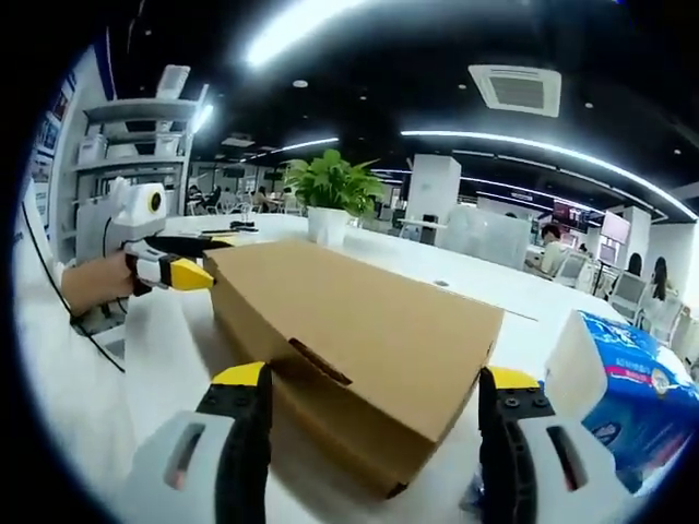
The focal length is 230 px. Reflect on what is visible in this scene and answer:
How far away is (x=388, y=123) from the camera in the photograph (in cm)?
355.3

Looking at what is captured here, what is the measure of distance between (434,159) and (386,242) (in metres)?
5.04

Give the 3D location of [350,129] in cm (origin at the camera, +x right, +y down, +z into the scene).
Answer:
(-36.7, -275.3, 401.9)

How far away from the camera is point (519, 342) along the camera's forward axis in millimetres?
296

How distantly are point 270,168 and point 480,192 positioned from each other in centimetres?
530.1

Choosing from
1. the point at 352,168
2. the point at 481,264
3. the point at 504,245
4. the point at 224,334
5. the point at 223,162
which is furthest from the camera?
the point at 223,162

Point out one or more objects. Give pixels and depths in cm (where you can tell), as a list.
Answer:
- box (360, 317): 13.5 cm
- blue printed pack (634, 393)

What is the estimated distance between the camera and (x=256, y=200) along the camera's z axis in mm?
4945

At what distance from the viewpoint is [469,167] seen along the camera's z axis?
5065mm

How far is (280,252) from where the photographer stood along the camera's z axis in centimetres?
24.5

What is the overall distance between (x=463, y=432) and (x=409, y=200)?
18.545 feet

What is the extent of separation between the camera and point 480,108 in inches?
90.10

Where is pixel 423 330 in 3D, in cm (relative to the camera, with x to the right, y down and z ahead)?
(3.1, 3.7, 12.6)

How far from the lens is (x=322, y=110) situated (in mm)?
3251

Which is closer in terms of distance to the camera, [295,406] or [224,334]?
[295,406]

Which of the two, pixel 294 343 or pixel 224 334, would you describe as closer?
pixel 294 343

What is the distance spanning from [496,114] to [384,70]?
5.227 feet

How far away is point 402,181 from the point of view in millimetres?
5379
